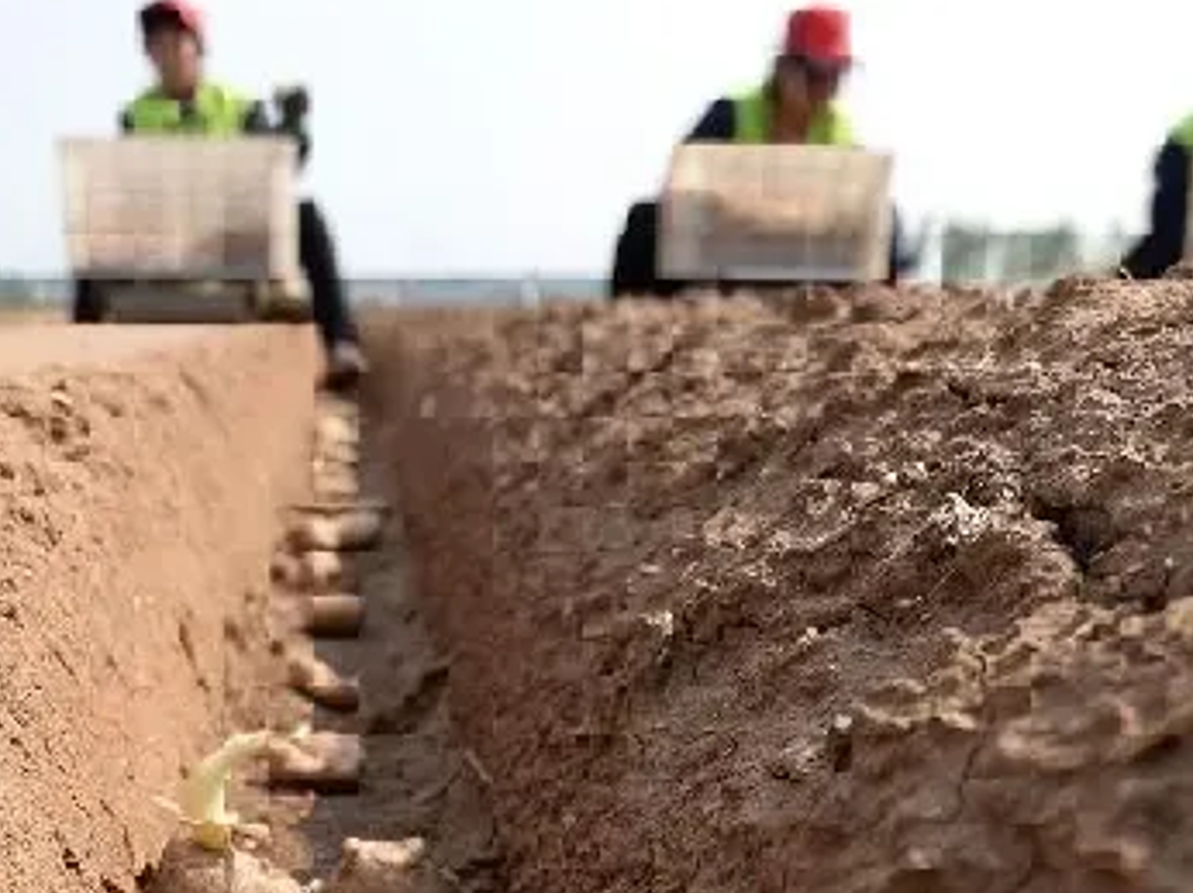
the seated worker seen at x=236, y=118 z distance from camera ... 4.45 m.
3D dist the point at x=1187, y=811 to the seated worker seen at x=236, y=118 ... 3.31 m.
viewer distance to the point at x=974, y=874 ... 1.59 m.
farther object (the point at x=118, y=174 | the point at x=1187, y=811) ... The point at x=118, y=174.
